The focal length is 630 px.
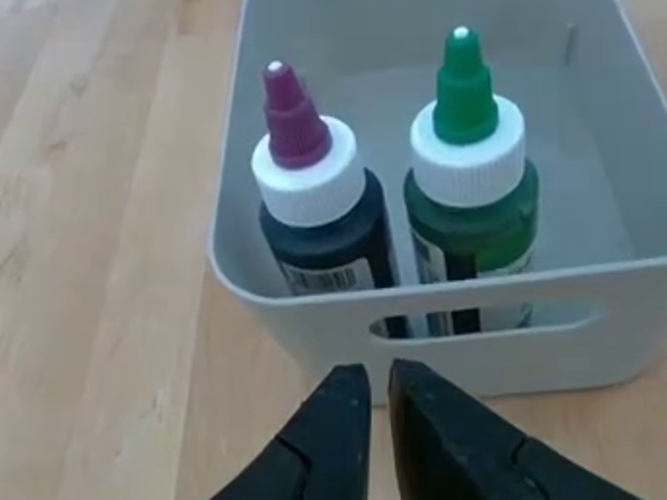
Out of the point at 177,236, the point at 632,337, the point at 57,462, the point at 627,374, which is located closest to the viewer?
the point at 632,337

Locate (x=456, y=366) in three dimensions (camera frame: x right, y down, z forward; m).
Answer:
(0.037, 0.035, 0.190)

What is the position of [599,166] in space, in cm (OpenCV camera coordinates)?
(11.3, -3.5, 27.1)

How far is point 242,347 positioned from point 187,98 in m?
0.17

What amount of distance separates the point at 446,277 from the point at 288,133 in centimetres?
6.3

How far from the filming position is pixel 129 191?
324 mm

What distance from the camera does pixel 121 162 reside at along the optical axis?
1.114 feet

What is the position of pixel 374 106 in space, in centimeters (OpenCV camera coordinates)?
(2.0, -7.3, 32.4)

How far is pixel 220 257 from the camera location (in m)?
0.17

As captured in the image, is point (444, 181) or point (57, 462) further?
point (57, 462)

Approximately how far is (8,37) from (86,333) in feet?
0.95

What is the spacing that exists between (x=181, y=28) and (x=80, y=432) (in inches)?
10.77

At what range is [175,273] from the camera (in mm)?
284

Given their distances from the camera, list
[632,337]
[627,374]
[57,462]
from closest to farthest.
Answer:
1. [632,337]
2. [627,374]
3. [57,462]

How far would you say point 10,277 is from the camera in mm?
303

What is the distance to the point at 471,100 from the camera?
15.4cm

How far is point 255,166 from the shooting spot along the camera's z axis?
167 millimetres

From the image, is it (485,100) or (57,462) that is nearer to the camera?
(485,100)

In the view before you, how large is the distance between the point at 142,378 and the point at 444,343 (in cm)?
13.6

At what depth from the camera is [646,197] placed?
22.3cm

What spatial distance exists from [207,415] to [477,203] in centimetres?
13.7

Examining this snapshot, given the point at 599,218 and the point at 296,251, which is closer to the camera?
the point at 296,251

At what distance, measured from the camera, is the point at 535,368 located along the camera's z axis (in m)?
0.20
